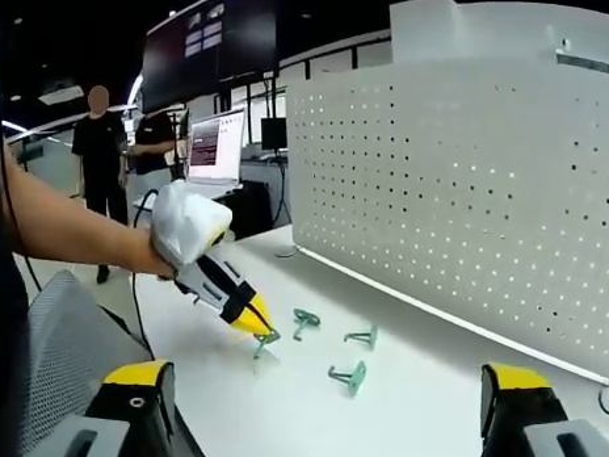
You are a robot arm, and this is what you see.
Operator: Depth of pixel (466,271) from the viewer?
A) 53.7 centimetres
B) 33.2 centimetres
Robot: B)
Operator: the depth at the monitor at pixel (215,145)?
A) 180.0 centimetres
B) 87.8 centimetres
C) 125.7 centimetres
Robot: B)
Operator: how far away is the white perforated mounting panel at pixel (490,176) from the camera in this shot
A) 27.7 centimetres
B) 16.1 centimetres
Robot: A)
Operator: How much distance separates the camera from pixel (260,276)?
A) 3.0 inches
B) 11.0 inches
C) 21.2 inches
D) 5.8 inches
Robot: C)
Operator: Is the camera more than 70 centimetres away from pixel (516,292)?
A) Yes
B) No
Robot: B)
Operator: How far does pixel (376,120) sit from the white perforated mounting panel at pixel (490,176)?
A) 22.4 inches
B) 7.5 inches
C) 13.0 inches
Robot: B)
